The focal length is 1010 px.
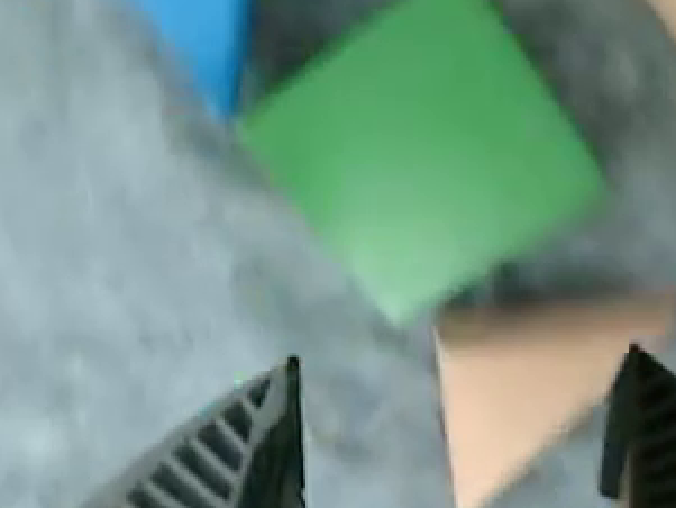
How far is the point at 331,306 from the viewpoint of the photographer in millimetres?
149

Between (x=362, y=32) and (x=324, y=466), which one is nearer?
(x=362, y=32)

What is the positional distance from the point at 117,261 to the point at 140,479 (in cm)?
5.2

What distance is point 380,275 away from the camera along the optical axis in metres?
0.13

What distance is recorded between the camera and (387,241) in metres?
0.13

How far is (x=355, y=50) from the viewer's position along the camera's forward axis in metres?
0.12

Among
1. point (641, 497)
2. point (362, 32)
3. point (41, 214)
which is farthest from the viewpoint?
point (41, 214)

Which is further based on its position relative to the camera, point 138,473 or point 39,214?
point 39,214

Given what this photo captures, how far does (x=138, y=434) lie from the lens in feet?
0.53

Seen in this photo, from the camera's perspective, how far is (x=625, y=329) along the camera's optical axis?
0.14m

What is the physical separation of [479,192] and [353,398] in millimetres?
44

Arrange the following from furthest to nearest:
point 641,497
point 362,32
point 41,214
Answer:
1. point 41,214
2. point 362,32
3. point 641,497

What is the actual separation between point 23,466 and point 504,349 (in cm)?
7.9

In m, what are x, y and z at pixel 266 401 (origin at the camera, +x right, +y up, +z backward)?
(-0.008, -0.017, -0.115)

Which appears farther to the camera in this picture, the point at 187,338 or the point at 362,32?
the point at 187,338

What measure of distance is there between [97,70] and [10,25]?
0.01 meters

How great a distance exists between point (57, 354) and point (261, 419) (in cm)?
5.5

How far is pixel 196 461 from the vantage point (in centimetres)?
10.7

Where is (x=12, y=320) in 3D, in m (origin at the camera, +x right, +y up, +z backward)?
(-0.047, -0.010, -0.152)

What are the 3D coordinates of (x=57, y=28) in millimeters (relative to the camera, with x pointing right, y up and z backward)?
(-36, 29, -134)

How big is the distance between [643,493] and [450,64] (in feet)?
0.18

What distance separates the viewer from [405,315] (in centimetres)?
13.7

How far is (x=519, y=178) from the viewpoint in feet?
0.42
